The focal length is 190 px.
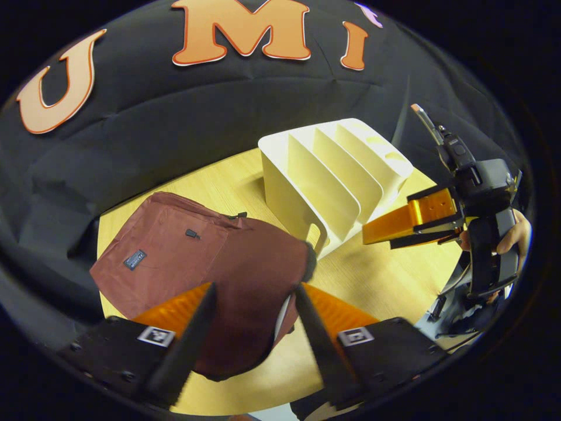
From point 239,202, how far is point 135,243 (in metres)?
0.287

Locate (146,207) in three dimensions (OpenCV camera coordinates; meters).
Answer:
(-0.302, -0.009, 0.347)

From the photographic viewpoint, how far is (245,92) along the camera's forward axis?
0.383m

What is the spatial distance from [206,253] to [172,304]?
0.233 m

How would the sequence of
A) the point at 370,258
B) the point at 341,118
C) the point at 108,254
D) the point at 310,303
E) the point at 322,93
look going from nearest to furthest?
the point at 310,303
the point at 108,254
the point at 370,258
the point at 322,93
the point at 341,118

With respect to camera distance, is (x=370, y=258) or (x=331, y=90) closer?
(x=370, y=258)

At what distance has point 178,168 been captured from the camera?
48.2 cm

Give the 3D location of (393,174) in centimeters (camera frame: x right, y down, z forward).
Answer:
(30.5, -10.8, 42.5)

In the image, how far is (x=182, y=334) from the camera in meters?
0.063

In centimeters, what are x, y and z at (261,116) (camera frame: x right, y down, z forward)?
(-4.6, -31.6, 48.9)

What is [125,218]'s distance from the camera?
0.417 m

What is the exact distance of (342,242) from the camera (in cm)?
41.1

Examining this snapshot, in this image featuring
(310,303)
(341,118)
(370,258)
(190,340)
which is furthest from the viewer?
(341,118)

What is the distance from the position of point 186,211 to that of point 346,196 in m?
0.325

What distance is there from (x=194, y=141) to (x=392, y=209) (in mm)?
607

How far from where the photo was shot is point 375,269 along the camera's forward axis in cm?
37.9

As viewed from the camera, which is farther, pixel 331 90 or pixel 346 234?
pixel 331 90

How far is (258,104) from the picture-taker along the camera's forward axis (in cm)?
44.0

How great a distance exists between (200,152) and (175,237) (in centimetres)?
30.6

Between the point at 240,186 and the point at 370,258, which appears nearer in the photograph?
the point at 370,258

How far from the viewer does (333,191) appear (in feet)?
1.188

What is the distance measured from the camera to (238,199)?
492 mm

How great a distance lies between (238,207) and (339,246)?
0.276 meters
